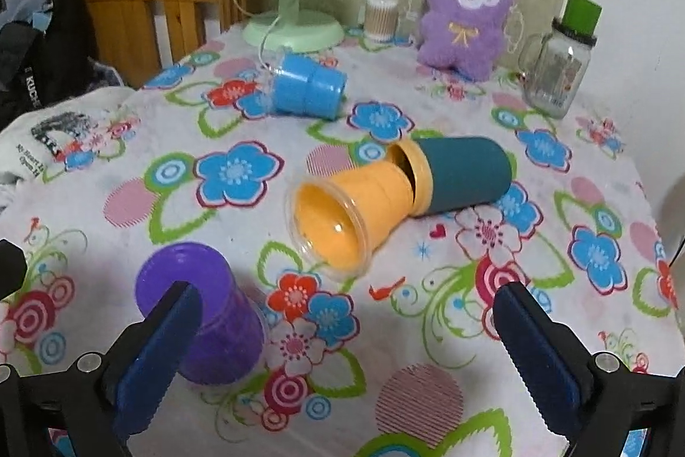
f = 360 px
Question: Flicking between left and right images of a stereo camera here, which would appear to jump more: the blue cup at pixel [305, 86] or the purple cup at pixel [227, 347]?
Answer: the purple cup

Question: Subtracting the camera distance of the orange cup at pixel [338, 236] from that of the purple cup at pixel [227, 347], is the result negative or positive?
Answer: negative

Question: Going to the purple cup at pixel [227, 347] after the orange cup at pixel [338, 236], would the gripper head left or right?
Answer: left

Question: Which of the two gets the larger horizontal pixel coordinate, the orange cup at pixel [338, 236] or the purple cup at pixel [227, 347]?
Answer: the orange cup

